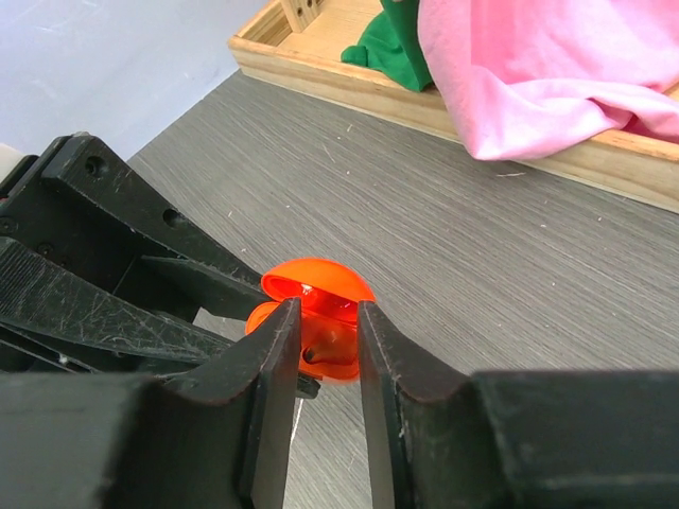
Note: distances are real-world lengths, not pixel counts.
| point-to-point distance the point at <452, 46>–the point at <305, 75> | 278 millimeters. |
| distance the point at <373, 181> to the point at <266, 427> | 363 millimeters. |
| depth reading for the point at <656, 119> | 302 millimeters. |
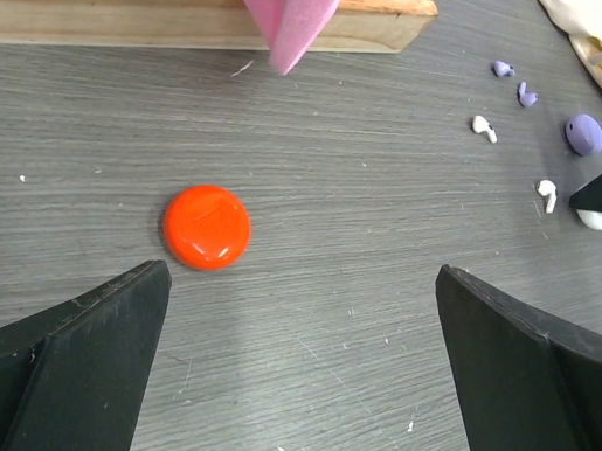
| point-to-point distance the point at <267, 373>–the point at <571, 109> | 483 millimeters. |
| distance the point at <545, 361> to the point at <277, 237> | 223 millimeters. |
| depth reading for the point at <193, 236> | 249 millimeters. |
